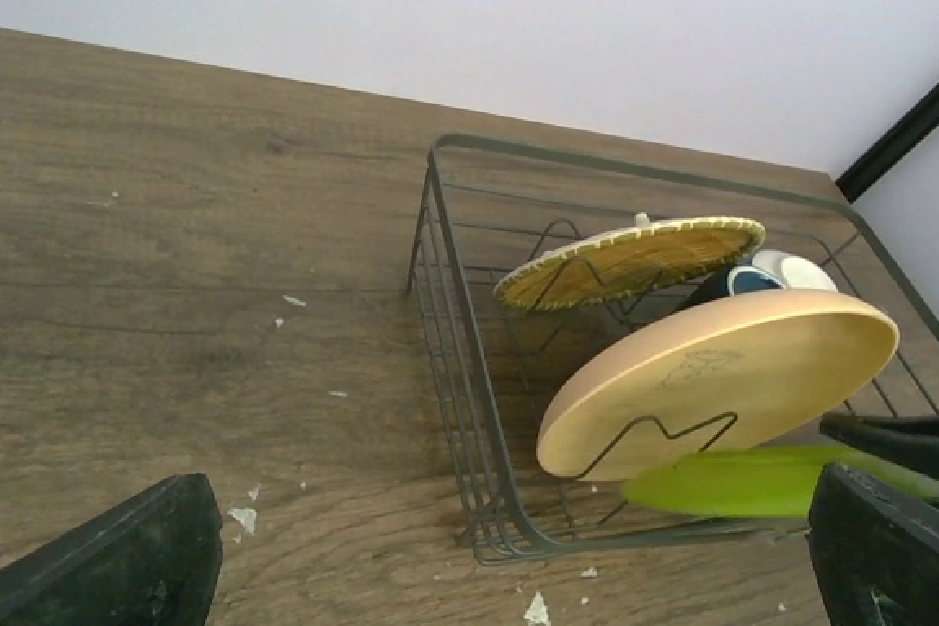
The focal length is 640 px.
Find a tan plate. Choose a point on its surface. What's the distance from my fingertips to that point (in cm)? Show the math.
Where the fingertips would meet: pixel (514, 510), depth ≈ 9.5 cm
Tan plate: pixel (770, 357), depth ≈ 36.3 cm
Ahead = object depth − fingertip depth = 36.3 − 9.5 = 26.8 cm
Right of the fingertips ≈ 14.7 cm
Down from the fingertips ≈ 1.1 cm
Straight-line distance = √(ahead² + right² + down²) = √(26.8² + 14.7² + 1.1²) = 30.6 cm
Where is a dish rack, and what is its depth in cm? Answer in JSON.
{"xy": [498, 206], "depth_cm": 55.1}
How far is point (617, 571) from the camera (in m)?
0.38
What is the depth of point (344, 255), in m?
0.45
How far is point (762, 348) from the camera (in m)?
0.35
